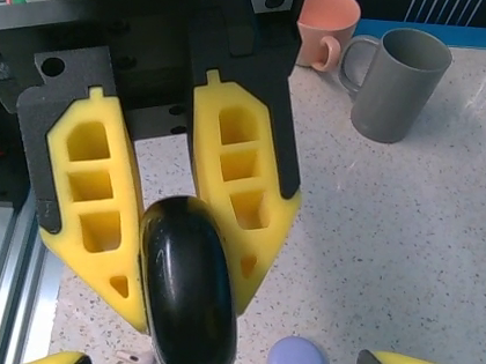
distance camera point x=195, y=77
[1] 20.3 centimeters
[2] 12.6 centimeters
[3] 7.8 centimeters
[2]

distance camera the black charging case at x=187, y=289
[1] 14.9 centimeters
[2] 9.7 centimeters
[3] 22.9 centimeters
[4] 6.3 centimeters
[2]

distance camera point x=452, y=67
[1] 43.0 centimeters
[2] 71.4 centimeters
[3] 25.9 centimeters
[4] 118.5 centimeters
[2]

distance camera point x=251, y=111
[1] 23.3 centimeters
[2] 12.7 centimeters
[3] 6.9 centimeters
[2]

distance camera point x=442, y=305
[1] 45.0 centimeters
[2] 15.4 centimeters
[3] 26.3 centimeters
[1]

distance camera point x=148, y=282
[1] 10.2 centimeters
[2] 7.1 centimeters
[1]

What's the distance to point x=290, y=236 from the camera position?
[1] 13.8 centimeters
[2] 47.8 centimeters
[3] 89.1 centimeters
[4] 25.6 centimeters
[2]

